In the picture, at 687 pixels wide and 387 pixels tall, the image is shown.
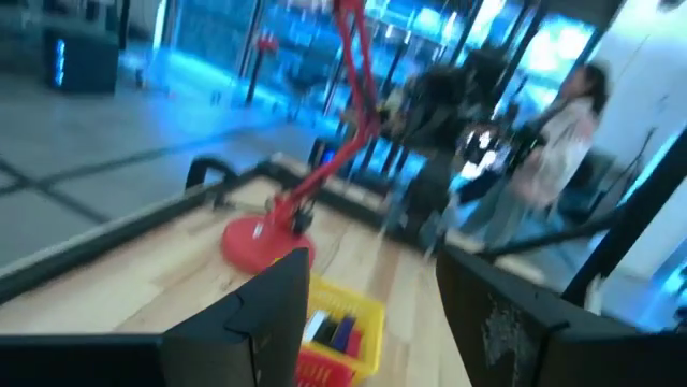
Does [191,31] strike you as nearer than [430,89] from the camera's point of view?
No

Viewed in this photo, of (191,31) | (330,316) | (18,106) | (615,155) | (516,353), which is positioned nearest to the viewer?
(516,353)

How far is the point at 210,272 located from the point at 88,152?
96.24 inches

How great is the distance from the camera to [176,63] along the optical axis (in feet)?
15.937

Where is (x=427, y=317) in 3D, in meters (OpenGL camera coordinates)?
(0.132, -0.193, -0.557)

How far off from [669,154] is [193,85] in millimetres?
5011

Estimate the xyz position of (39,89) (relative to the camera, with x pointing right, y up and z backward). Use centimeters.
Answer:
(-258.9, 90.4, -290.5)

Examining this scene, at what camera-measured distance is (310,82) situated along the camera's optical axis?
450.5 centimetres

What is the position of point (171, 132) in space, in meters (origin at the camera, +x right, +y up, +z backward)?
(-1.572, 0.577, -3.115)

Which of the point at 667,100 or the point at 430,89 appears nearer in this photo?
the point at 430,89

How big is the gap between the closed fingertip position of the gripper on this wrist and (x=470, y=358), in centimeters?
3.8

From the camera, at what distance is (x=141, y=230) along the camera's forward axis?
48.4 cm

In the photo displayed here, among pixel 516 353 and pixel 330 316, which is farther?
pixel 330 316

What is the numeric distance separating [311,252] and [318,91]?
4210 mm

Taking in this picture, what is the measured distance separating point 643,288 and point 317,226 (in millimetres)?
4451

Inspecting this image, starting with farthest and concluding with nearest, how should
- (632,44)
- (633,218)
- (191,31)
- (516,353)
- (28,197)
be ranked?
(191,31), (632,44), (28,197), (633,218), (516,353)

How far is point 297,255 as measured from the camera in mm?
97

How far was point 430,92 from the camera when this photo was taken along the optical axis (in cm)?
49.6

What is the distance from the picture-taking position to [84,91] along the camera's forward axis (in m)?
3.138

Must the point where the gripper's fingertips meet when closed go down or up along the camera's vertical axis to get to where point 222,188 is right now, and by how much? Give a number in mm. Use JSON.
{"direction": "up", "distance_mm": 35}

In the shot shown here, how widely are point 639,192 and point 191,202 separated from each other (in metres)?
0.795

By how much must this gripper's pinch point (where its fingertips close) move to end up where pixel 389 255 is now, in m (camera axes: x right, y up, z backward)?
(0.077, -0.098, -0.588)

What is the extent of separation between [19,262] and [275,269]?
0.427 metres

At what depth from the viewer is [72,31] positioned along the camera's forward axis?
2916 millimetres

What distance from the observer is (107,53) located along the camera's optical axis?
125.49 inches

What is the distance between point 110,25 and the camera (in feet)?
11.939

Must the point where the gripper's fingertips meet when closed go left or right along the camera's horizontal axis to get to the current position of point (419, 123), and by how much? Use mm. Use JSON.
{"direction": "right", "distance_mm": 92}
